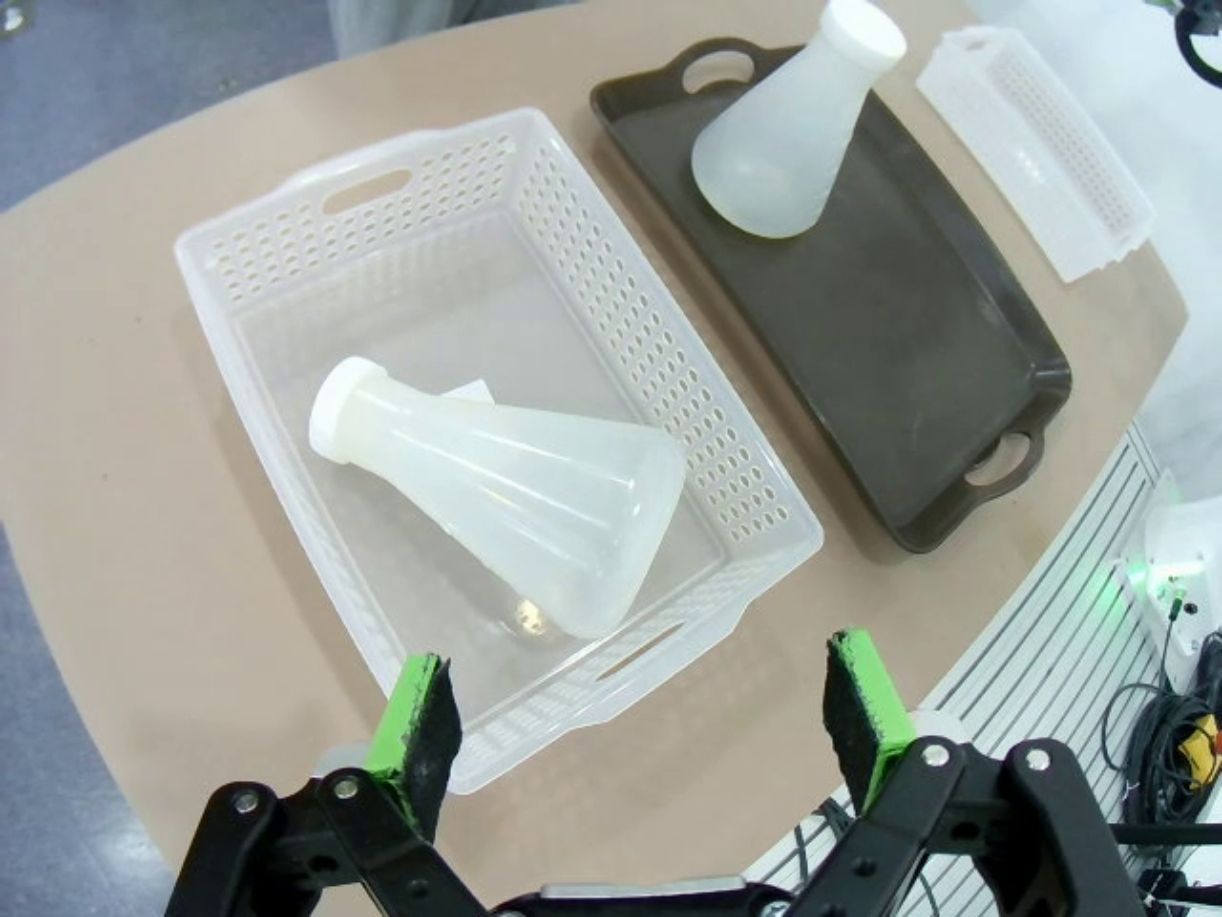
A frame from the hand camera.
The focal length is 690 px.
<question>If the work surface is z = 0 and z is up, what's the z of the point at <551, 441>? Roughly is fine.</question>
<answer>approx. 0.08 metres</answer>
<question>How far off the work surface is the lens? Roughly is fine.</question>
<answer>approx. 0.36 metres</answer>
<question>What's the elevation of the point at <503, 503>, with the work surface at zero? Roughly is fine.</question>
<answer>approx. 0.08 metres</answer>
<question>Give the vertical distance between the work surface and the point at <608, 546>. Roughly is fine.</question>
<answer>approx. 0.09 metres</answer>
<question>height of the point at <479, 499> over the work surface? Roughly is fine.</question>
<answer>approx. 0.07 metres</answer>
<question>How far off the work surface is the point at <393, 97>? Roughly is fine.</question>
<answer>approx. 0.00 metres</answer>
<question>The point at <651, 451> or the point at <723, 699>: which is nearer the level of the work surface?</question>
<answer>the point at <723, 699></answer>
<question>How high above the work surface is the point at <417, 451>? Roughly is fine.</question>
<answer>approx. 0.06 metres</answer>
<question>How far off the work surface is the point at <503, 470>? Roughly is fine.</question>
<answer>approx. 0.08 metres</answer>
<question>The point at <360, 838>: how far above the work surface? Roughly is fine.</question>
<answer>approx. 0.26 metres</answer>
